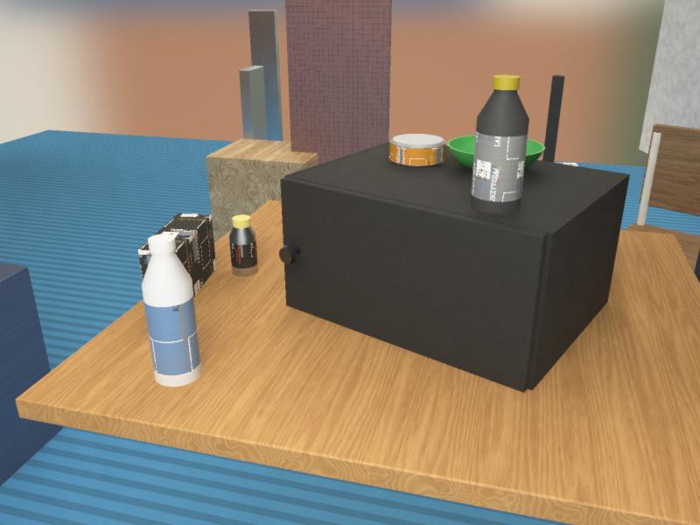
what is distance of the bottle at pixel [171, 315] to the camera -> 75.5cm
The can at pixel [417, 150] vs the spot at pixel [529, 372], which is nearer the lens? -> the spot at pixel [529, 372]
Based on this photo, what's the distance between the bottle at pixel [171, 315] and the can at pixel [417, 150]? -> 42.8cm
